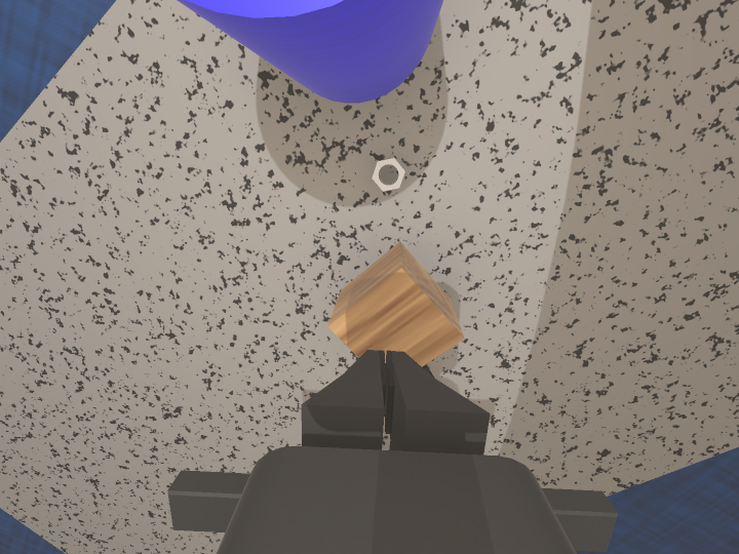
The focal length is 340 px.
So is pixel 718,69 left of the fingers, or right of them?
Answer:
right
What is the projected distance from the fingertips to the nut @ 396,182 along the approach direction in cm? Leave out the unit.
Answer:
4.6
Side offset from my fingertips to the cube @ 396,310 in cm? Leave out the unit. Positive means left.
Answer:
-0.5
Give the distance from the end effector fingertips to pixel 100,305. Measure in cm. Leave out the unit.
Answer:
17.1
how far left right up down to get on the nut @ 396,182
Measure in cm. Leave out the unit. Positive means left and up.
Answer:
(-0.6, 6.6)
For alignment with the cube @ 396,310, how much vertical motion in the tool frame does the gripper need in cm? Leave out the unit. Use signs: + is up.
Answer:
1.7
